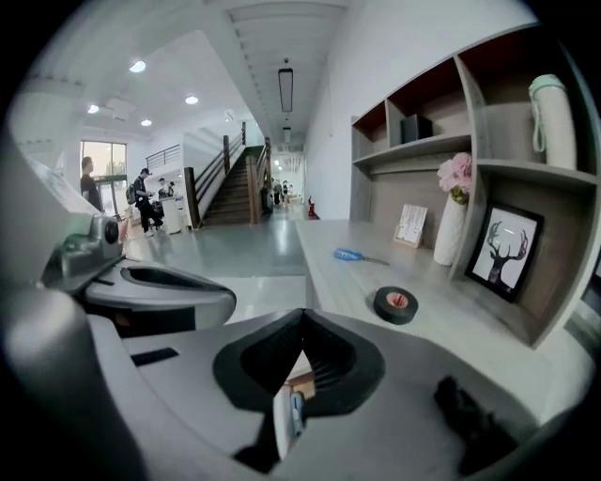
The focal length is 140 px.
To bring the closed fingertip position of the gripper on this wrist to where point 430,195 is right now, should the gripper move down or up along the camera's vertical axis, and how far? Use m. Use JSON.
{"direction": "up", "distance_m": 0.215}

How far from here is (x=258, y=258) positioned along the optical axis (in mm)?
1382

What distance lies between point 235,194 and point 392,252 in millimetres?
3572

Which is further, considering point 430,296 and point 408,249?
point 408,249

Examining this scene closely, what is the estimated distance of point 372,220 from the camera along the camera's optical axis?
0.791 m

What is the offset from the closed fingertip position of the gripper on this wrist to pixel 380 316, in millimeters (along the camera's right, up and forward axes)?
(127, -66, 87)

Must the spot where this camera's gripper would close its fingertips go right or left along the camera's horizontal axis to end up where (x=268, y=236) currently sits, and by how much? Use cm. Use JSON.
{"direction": "left", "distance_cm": 52.8}

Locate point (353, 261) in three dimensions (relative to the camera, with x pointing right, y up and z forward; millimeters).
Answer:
(131, -56, 369)

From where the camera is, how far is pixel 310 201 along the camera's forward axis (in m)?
3.281

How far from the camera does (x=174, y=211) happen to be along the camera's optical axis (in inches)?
90.16

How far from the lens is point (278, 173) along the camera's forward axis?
3885mm

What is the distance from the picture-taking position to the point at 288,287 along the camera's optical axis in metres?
1.096

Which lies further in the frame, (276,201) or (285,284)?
(276,201)

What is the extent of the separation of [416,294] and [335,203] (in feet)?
5.038

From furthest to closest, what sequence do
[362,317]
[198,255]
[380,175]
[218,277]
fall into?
[198,255] > [218,277] > [380,175] > [362,317]

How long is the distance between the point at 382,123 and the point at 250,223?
2.689 meters

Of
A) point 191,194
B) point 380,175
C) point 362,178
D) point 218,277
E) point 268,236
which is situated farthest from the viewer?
point 191,194

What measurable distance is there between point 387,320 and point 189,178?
3.498 metres

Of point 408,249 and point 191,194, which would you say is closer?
point 408,249

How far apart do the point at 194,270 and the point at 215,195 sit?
2772 mm

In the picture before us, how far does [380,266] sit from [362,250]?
10.0 cm

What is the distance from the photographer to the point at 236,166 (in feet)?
11.851

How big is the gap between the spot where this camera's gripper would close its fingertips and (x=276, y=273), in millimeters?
1058

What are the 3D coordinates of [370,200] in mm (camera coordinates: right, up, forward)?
(387, 239, 777)

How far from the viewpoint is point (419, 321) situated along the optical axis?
171mm

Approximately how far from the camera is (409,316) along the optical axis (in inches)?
6.69

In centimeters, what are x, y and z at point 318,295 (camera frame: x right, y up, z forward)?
(2.6, -10.1, 25.3)
